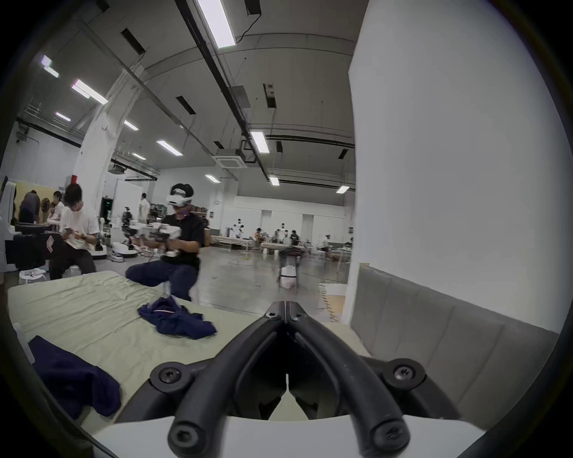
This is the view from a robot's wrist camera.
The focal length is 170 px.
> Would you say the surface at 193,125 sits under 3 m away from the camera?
No
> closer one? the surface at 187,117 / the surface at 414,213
The surface at 414,213
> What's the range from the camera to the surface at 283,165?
~9.95 m
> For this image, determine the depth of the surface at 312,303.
~2.34 m
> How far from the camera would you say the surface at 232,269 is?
~4.06 m
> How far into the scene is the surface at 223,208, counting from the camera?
~9.12 m
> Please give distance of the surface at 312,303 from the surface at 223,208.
~8.16 m
